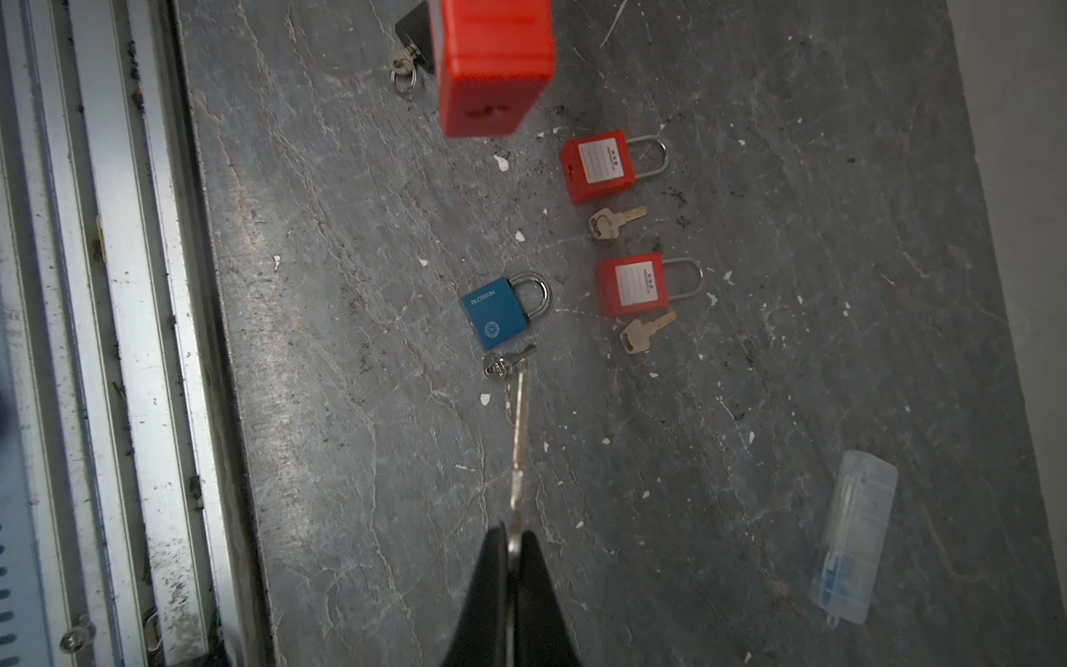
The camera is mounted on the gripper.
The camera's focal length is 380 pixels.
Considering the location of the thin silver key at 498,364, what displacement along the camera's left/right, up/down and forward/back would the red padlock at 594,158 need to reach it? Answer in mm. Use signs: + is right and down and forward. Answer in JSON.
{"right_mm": -70, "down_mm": 139, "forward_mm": -5}
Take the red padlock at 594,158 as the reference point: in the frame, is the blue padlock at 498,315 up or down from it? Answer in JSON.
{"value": "down"}
